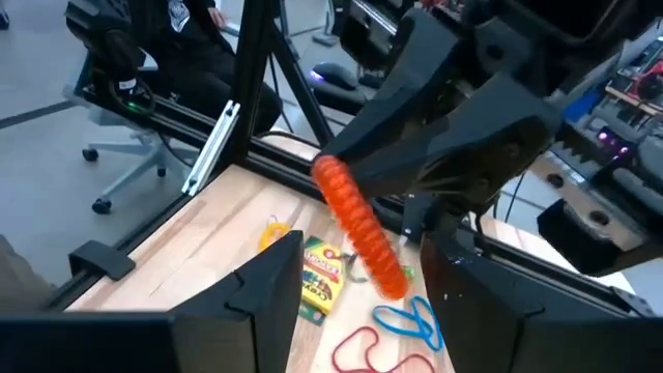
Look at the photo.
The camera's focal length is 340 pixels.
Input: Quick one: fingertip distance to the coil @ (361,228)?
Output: 1.0 centimetres
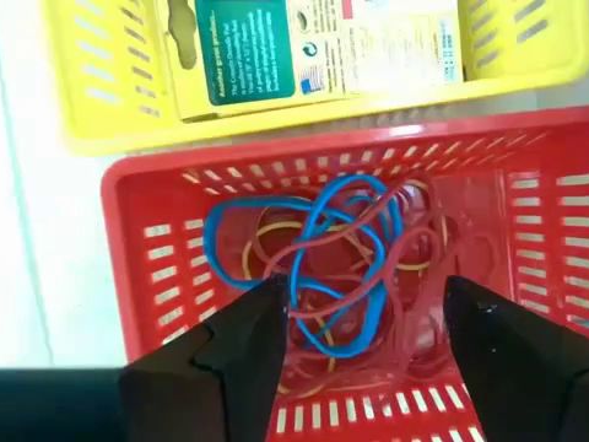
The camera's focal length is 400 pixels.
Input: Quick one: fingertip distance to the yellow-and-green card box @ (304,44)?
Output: 9.7 centimetres
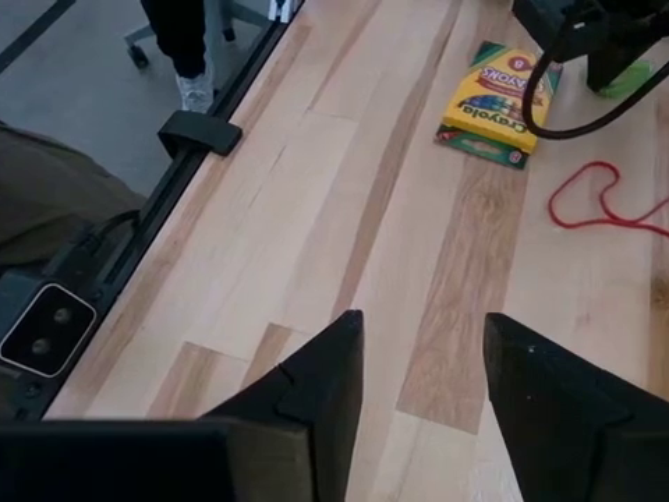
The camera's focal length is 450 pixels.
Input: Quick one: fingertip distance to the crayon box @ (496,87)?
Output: 29.8 centimetres
